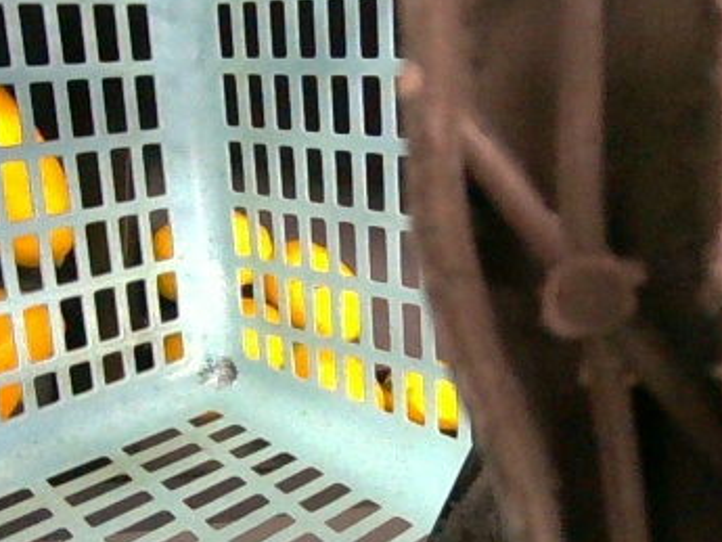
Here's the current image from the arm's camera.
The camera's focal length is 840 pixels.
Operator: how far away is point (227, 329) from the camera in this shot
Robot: about 395 mm
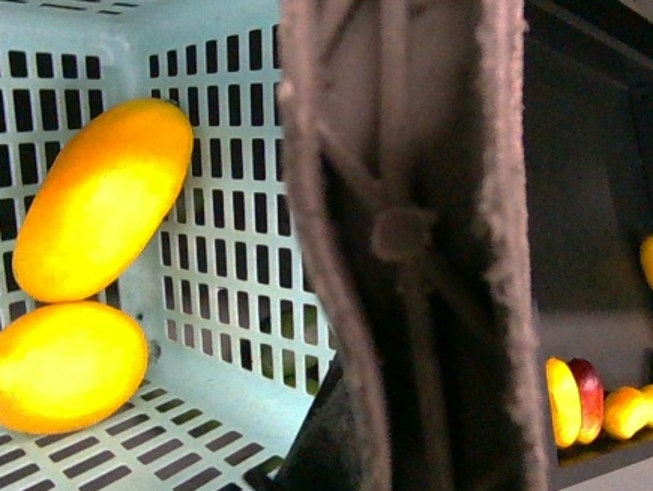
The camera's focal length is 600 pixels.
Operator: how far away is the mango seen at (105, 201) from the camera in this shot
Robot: about 269 mm
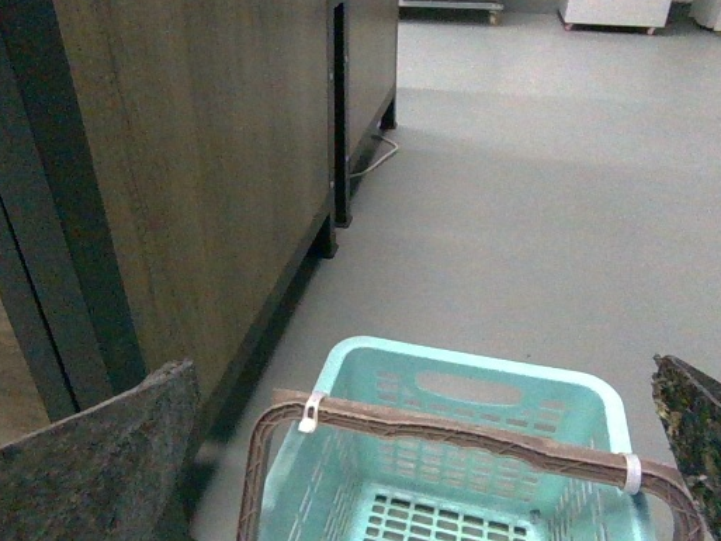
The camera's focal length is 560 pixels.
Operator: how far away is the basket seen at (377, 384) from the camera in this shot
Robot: about 608 mm
